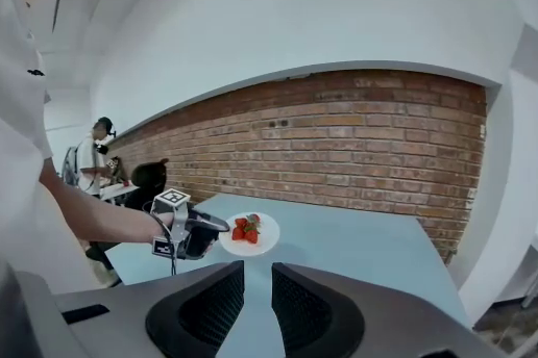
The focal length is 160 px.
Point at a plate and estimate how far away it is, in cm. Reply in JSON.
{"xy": [270, 229], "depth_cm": 40.5}
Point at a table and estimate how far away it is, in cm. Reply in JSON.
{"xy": [362, 252], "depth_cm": 45.3}
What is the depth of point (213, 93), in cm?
82.0
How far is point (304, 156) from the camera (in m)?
0.789
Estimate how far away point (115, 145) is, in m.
2.060
